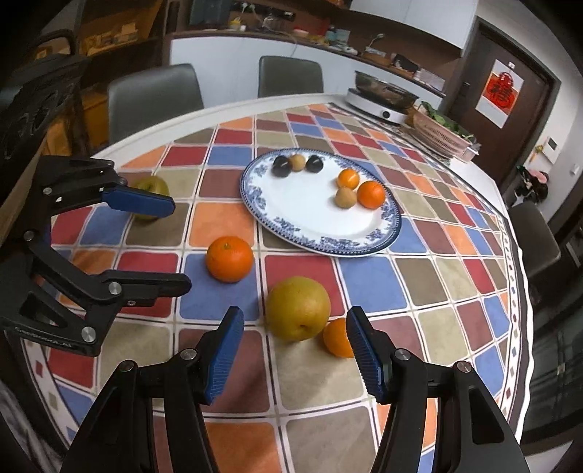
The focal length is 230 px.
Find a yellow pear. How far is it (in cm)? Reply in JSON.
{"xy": [298, 308], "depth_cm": 14.3}
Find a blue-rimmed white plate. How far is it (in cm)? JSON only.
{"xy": [310, 226], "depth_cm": 24.8}
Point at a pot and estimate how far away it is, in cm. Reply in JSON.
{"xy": [383, 98], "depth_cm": 59.8}
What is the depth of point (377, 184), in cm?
27.7
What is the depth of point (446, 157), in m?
0.60
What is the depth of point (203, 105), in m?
0.70
